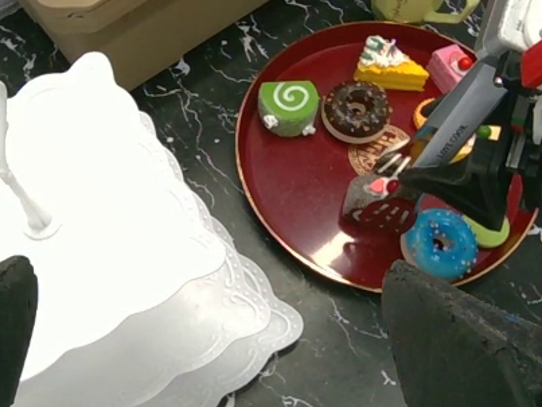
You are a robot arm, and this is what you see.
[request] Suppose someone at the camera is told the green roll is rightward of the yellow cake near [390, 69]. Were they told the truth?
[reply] no
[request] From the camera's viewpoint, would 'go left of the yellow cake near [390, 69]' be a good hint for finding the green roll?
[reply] yes
